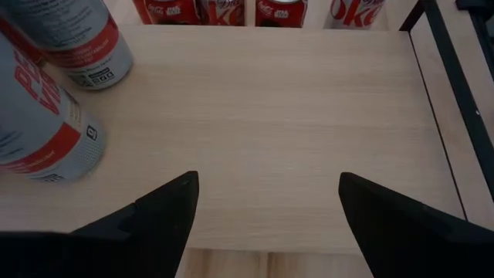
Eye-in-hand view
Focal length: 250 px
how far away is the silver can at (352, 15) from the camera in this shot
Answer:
32.7cm
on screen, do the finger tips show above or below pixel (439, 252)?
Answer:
above
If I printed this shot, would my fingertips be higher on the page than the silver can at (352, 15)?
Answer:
no
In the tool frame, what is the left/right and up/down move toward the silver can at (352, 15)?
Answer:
right: 12.6cm / up: 10.0cm
